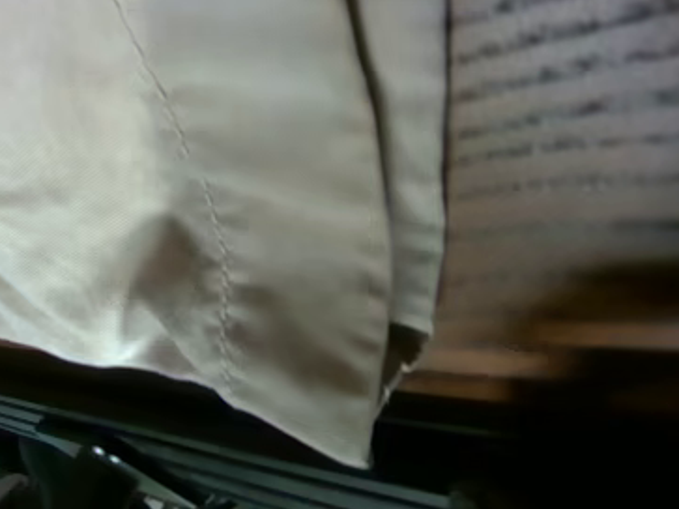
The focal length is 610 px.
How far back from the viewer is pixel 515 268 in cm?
8.0

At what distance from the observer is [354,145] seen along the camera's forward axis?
0.214ft

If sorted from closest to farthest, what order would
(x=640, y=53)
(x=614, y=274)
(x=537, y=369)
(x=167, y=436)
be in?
1. (x=640, y=53)
2. (x=614, y=274)
3. (x=537, y=369)
4. (x=167, y=436)

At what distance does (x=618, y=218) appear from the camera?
0.07 m

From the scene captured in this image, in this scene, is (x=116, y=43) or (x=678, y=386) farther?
(x=678, y=386)

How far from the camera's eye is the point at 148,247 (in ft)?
0.28

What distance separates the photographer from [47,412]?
186 mm

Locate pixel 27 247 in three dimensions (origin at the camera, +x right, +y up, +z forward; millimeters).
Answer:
(-54, 1, 97)

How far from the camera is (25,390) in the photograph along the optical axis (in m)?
0.19

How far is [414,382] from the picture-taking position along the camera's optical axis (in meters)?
0.12

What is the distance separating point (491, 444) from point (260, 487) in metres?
0.08

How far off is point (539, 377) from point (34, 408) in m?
0.16

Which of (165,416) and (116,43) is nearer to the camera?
(116,43)

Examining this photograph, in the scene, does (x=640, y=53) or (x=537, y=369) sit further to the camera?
(x=537, y=369)

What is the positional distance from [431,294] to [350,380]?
0.052 ft

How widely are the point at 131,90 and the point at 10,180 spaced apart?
36 millimetres

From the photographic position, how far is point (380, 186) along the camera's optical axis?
68 mm

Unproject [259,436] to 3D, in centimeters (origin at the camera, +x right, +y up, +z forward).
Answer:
(-1.8, -4.1, 13.3)

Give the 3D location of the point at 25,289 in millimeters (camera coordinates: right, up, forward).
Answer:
(-57, -6, 102)

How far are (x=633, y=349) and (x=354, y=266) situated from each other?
39 millimetres

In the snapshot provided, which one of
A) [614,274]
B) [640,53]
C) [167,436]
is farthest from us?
[167,436]

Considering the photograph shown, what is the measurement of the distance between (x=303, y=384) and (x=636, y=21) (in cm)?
5.7

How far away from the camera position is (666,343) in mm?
82
